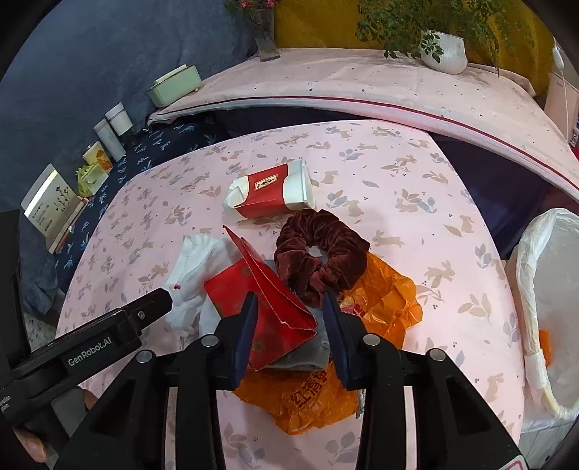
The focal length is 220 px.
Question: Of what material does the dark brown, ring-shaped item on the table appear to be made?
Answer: It appears to be made of soft, gathered fabric with a plush texture.

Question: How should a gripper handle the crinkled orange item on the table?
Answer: It should pinch a raised fold gently and lift slowly, as the item appears thin and flexible and has other objects resting on it.

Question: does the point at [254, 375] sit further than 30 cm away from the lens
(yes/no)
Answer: no

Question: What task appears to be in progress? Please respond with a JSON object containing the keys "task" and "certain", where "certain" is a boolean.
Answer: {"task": "picking up items from a cluttered pile on a table", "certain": false}

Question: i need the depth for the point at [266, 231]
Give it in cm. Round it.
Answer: about 23 cm

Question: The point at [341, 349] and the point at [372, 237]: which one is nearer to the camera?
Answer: the point at [341, 349]

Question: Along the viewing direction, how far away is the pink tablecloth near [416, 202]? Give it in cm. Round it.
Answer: about 20 cm

